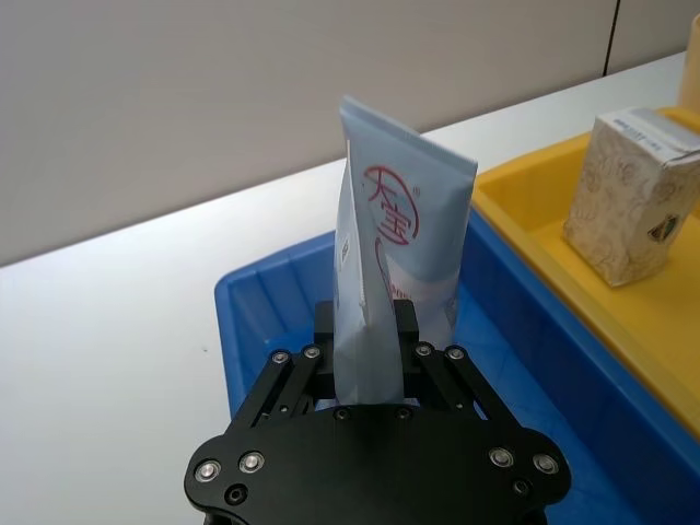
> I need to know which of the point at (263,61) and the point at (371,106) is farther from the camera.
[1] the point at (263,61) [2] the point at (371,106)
[2] the point at (371,106)
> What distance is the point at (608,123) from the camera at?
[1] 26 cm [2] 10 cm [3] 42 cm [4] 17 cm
[1] 26 cm
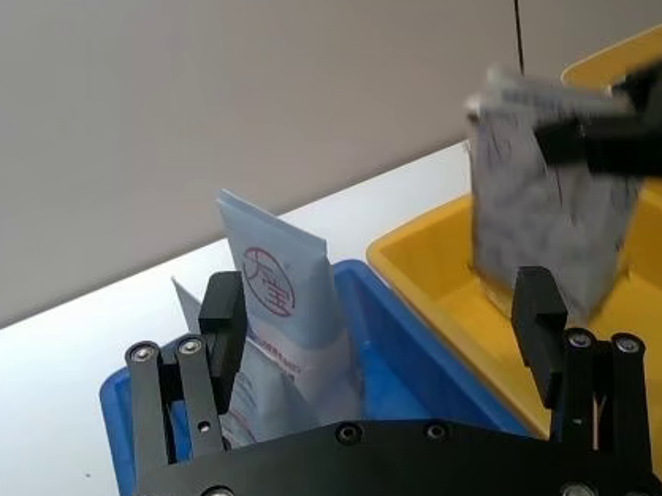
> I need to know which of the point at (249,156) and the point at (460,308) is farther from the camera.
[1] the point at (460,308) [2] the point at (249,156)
[2] the point at (249,156)
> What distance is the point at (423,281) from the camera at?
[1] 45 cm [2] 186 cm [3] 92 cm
[1] 45 cm
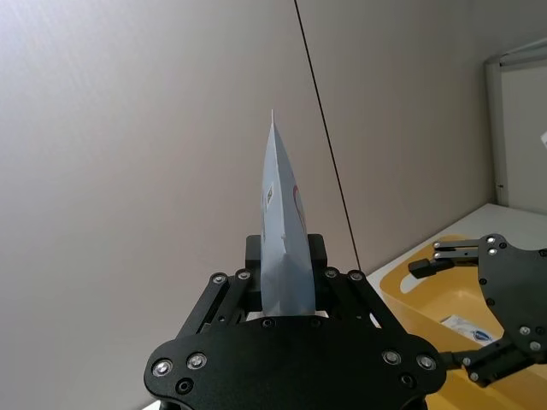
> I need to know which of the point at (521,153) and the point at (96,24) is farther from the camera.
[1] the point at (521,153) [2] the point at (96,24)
[1] the point at (521,153)
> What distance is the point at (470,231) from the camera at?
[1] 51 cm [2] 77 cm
[2] 77 cm
